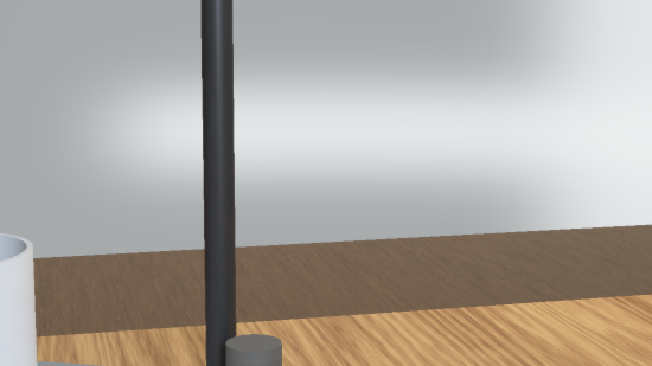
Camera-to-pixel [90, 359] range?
80.0cm.
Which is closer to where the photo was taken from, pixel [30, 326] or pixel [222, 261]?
Pixel [30, 326].
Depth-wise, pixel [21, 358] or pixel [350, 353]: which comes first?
Pixel [21, 358].
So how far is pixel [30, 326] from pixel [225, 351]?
15.3cm.
